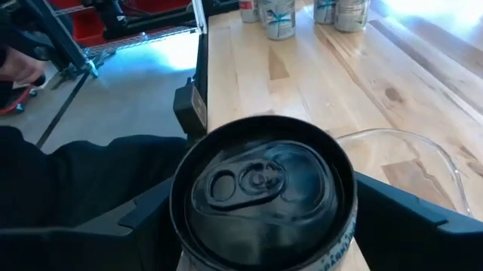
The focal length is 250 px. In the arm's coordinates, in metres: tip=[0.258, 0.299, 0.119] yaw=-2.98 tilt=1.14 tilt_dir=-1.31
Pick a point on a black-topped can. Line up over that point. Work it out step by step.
Black-topped can: at (264, 200)
Going straight down, the gripper lands at: (270, 178)
Gap right in the image ≈ 0.000 m
Gap up in the image ≈ -0.024 m
Image right, in the arm's axes = (cos(yaw), sin(yaw)) = (cos(-2.98), sin(-2.98)) = (-0.987, -0.161)
Image up, in the arm's axes = (-sin(yaw), cos(yaw)) = (0.161, -0.987)
Move = gap right × image right + gap up × image up = 0.000 × (-0.987, -0.161) + (-0.024) × (0.161, -0.987) = (-0.004, 0.024) m
Target = tip + move = (0.258, 0.299) + (-0.004, 0.024) = (0.254, 0.323) m
Length of the move = √((-0.004)² + 0.024²) = 0.024 m
Lined up before moving (within 0.02 m)? 0.024 ≥ 0.02, so no
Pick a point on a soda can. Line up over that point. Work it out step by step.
Soda can: at (275, 22)
Going straight down, the gripper lands at: (270, 178)
Gap right in the image ≈ 0.023 m
Gap up in the image ≈ 0.403 m
Image right, in the arm's axes = (cos(yaw), sin(yaw)) = (cos(-2.98), sin(-2.98)) = (-0.987, -0.161)
Image up, in the arm's axes = (-sin(yaw), cos(yaw)) = (0.161, -0.987)
Move = gap right × image right + gap up × image up = 0.023 × (-0.987, -0.161) + 0.403 × (0.161, -0.987) = (0.042, -0.401) m
Target = tip + move = (0.258, 0.299) + (0.042, -0.401) = (0.300, -0.102) m
Length of the move = √(0.042² + (-0.401)²) = 0.403 m
Lined up before moving (within 0.02 m)? 0.403 ≥ 0.02, so no
